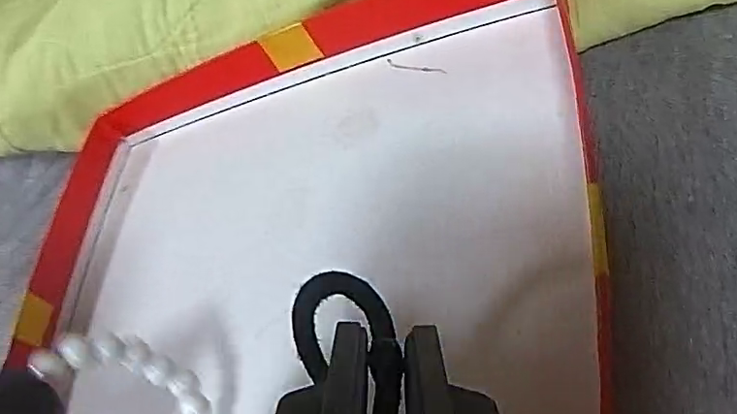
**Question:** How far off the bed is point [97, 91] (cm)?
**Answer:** 4.9 centimetres

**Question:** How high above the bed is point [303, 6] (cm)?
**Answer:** 4.2 centimetres

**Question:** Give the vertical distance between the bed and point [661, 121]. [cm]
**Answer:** 0.0 centimetres

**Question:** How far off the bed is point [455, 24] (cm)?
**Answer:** 1.6 centimetres

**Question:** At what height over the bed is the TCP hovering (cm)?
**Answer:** 4.7 centimetres

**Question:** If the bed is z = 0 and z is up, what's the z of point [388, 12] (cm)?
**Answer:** 3.0 centimetres

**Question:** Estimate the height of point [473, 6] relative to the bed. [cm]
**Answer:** 2.2 centimetres

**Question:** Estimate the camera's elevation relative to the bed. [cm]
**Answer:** 15.7 centimetres

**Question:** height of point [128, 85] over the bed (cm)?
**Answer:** 4.3 centimetres

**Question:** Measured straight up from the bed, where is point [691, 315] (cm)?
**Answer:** 0.0 centimetres

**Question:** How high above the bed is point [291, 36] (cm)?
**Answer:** 3.3 centimetres

